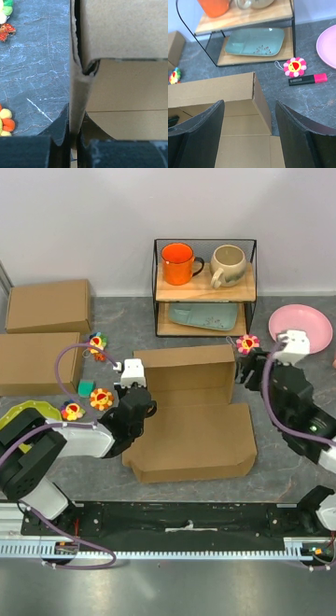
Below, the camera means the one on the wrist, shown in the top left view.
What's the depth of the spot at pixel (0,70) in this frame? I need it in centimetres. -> Approximately 23.9 cm.
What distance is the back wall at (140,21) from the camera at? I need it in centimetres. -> 5.1 cm.
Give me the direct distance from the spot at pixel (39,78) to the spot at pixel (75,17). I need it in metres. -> Around 0.191 m, point to point.
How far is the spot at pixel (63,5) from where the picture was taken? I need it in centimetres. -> The depth is 30.4 cm.
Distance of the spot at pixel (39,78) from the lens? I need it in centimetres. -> It's 23.8 cm away.
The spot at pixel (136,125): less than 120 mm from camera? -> no
